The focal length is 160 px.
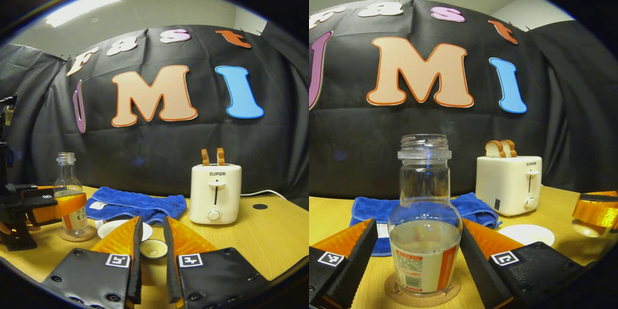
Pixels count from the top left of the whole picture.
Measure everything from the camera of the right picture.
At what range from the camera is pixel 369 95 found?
0.376 m

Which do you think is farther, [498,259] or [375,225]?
[375,225]

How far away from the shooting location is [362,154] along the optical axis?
40.5cm

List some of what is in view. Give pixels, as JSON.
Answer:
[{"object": "clear water bottle", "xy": [424, 228]}, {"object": "round cork coaster", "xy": [424, 296]}]

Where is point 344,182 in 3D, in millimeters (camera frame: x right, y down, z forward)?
(-383, 110, 392)

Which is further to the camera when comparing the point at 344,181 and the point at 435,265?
the point at 344,181

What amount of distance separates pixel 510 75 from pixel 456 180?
1.910 feet

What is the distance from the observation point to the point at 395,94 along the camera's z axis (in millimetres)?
408

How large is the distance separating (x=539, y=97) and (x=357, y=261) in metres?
0.922

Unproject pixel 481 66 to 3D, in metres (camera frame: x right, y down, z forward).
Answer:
(0.105, -0.406, 0.549)

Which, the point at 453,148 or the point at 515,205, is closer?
the point at 515,205

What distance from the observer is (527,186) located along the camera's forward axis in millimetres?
376

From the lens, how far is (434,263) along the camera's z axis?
9.5 centimetres

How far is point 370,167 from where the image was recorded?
0.422 metres

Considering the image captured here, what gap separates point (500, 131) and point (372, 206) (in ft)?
1.723

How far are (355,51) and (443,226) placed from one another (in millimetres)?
628

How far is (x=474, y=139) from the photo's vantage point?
1.796 ft

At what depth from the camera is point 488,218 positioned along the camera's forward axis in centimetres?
31.2
